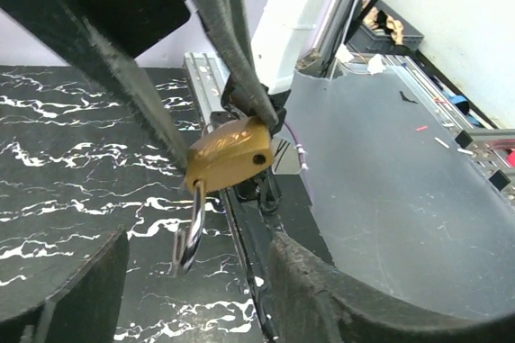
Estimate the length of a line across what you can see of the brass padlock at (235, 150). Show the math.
Real size ≈ 3.7 cm
Edge pixels: (186, 174), (269, 135)
Size in pixels = √((269 − 186)² + (174 − 135)²) = 92 px
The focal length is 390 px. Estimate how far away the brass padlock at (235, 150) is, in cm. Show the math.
Depth = focal length × real size / size in pixels = 390 × 3.7 / 92 = 15.7 cm
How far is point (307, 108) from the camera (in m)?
0.758
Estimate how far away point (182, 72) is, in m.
0.767
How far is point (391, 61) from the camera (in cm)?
93.7
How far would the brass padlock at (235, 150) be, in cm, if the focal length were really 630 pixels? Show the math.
Depth = focal length × real size / size in pixels = 630 × 3.7 / 92 = 25.3 cm
